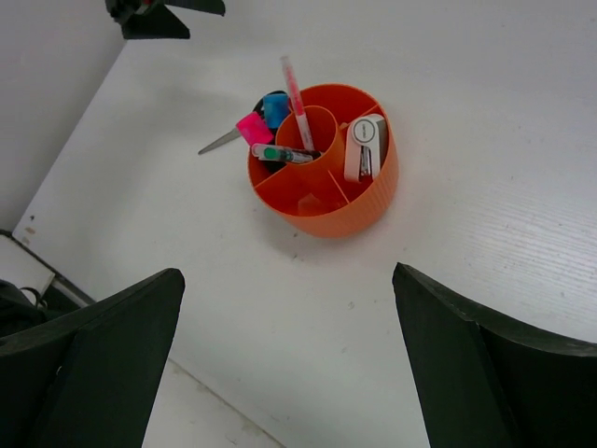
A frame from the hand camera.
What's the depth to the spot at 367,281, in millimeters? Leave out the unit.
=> 398
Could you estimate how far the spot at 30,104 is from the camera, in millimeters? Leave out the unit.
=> 653
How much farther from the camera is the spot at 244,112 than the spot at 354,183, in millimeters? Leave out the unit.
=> 181
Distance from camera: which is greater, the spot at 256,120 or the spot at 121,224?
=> spot at 121,224
